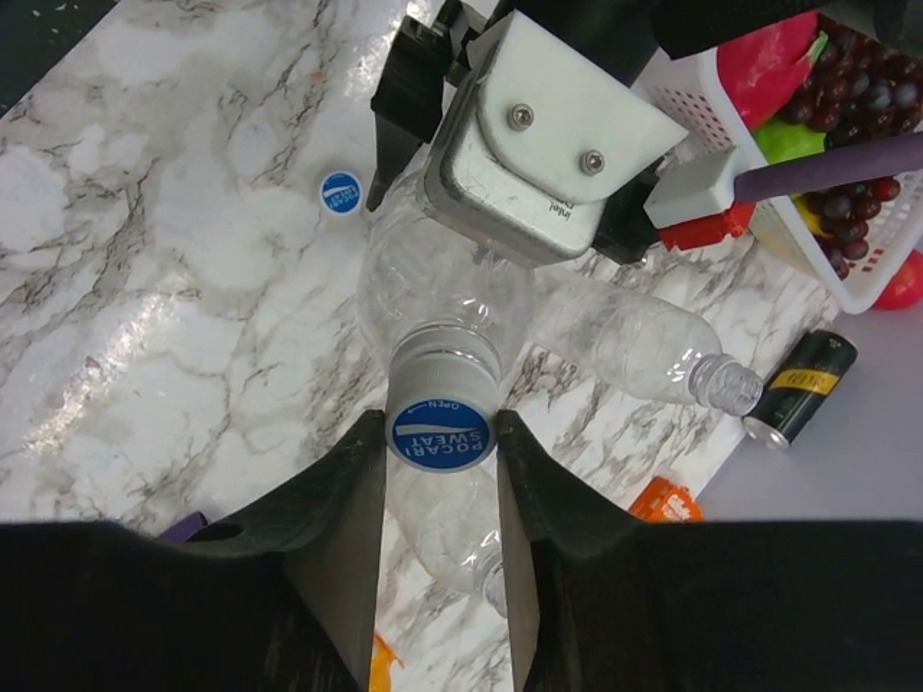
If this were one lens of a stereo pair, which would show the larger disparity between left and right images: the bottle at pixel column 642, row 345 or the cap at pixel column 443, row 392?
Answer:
the cap
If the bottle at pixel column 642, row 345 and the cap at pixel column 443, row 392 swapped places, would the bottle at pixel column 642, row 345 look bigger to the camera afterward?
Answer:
yes
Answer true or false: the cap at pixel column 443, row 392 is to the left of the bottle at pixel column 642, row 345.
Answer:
true
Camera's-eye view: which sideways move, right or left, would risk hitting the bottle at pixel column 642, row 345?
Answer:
right
